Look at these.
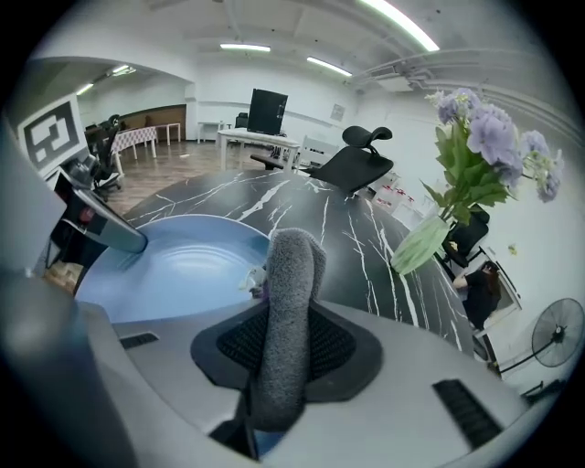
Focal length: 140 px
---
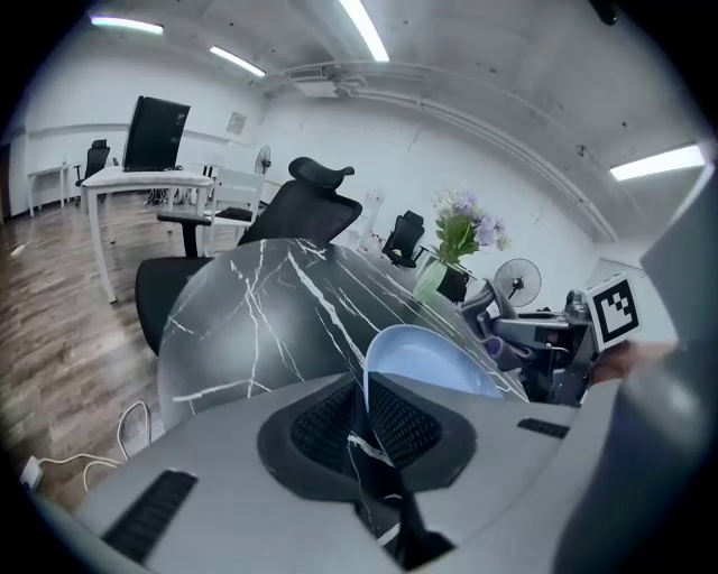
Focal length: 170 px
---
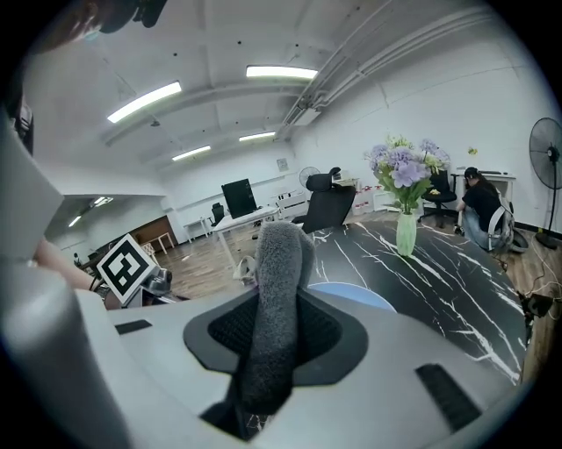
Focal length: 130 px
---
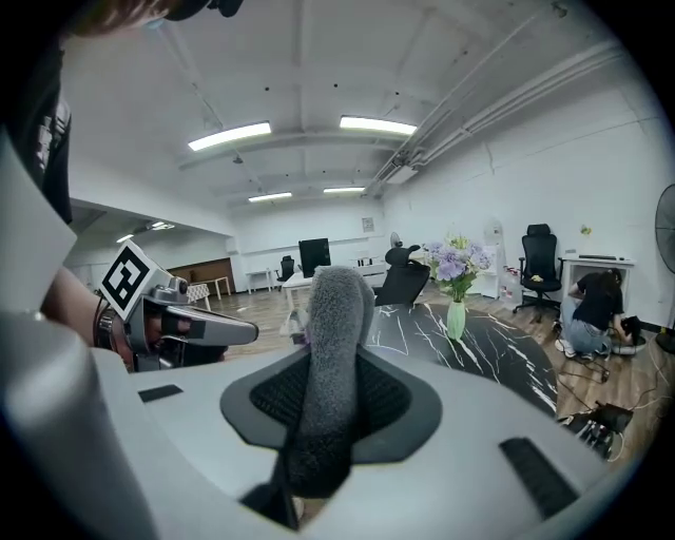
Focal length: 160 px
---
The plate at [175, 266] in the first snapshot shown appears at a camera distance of 13.6 centimetres.
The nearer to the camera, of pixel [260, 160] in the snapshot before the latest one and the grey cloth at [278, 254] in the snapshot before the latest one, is the grey cloth at [278, 254] in the snapshot before the latest one.
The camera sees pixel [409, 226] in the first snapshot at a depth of 208.5 centimetres.
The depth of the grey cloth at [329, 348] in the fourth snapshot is 9.1 centimetres.
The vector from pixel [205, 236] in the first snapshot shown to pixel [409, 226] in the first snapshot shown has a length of 296.8 centimetres.
